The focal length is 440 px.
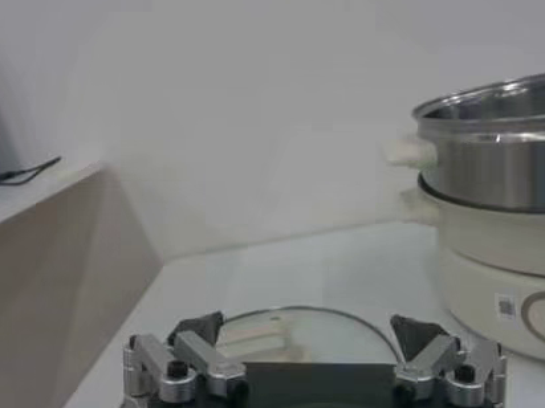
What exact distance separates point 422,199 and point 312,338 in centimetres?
19.8

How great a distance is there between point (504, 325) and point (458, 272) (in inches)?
2.53

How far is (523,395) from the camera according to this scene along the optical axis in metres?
0.35

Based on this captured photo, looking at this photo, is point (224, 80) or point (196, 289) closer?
point (196, 289)

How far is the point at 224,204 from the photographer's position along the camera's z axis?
78.5cm

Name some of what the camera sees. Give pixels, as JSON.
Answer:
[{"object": "cover", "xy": [288, 329]}]

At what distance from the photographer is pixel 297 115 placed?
730mm

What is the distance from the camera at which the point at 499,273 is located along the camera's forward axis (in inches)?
14.81

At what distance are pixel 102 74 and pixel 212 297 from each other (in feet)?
1.36

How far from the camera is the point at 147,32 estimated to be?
71.5 cm

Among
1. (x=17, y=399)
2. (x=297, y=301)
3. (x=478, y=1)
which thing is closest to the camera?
(x=297, y=301)

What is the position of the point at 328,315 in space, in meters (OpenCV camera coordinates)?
(0.068, 0.136, 0.525)

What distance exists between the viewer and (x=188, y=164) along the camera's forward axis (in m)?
0.77

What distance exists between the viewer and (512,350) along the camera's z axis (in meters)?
0.39

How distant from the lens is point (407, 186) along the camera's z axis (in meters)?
0.75

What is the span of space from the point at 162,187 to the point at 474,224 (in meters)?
0.56

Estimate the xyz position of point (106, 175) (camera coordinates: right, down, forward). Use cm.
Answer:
(-29.4, -5.0, 79.0)

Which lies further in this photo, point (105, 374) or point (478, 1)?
point (478, 1)
